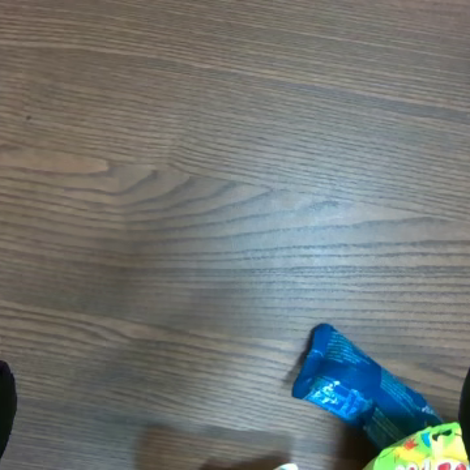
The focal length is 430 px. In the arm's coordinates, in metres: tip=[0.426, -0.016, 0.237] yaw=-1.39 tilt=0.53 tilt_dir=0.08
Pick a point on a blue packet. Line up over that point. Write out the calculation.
Blue packet: at (342, 380)
Spot straight below the gripper: (213, 301)
Gap right in the picture ~ 0.095 m
Gap up in the picture ~ -0.056 m
Picture right, in the arm's axes = (cos(yaw), sin(yaw)) = (cos(-1.39), sin(-1.39)) = (0.180, -0.984)
Picture up, in the arm's axes = (-sin(yaw), cos(yaw)) = (0.984, 0.180)
Move = gap right * picture right + gap up * picture up = 0.095 * (0.180, -0.984) + (-0.056) * (0.984, 0.180) = (-0.038, -0.104) m
New position = tip + move = (0.426, -0.016) + (-0.038, -0.104) = (0.388, -0.120) m
Length of the move = sqrt((-0.038)**2 + (-0.104)**2) = 0.111 m
Already lined up (within 0.02 m)? 0.111 >= 0.02, so no
